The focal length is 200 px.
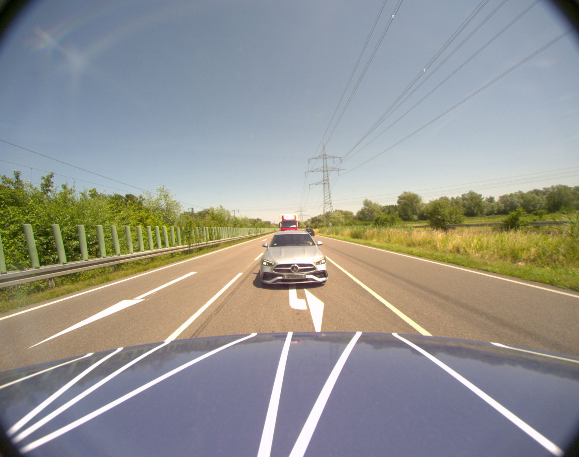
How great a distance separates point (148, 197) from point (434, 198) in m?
28.1

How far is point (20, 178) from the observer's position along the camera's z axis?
25.6 ft

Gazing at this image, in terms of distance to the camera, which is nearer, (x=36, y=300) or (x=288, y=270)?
(x=288, y=270)

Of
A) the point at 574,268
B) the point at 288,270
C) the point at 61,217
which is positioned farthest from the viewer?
the point at 61,217

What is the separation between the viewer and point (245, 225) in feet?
142

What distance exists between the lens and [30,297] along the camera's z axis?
212 inches

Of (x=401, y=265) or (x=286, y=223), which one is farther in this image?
(x=286, y=223)

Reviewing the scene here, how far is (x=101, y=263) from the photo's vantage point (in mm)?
7419

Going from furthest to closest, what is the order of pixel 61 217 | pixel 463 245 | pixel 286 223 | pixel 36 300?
1. pixel 286 223
2. pixel 463 245
3. pixel 61 217
4. pixel 36 300

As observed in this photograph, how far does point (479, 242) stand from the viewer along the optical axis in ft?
31.3

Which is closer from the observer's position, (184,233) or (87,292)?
(87,292)

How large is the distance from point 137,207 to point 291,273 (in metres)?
14.3

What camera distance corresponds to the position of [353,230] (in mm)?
25207

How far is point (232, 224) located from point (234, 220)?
1.17 metres

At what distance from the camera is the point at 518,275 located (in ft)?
19.1

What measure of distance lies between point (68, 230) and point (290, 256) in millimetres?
8764

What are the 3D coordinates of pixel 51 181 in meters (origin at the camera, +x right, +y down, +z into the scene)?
(-10.22, -2.12, 8.68)

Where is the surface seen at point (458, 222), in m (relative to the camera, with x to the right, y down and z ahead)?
(17.13, -0.81, 20.73)

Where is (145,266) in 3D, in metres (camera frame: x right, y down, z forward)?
(-6.88, 1.69, 9.63)

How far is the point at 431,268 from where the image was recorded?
7587mm

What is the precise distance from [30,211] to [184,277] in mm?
6350

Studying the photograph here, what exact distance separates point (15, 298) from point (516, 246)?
17.2 m

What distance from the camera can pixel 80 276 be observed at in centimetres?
640
